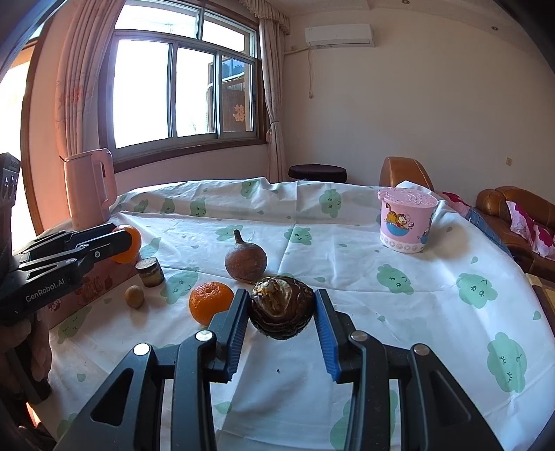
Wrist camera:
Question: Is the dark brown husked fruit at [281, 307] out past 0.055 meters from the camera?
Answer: Yes

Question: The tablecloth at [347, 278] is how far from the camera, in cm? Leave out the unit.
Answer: 24.7

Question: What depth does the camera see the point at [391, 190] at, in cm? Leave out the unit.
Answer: 32.8

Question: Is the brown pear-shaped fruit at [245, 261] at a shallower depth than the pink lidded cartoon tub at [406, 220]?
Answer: Yes

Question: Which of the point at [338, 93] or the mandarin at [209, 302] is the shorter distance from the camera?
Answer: mandarin at [209, 302]

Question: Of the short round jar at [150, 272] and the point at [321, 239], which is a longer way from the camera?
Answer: point at [321, 239]

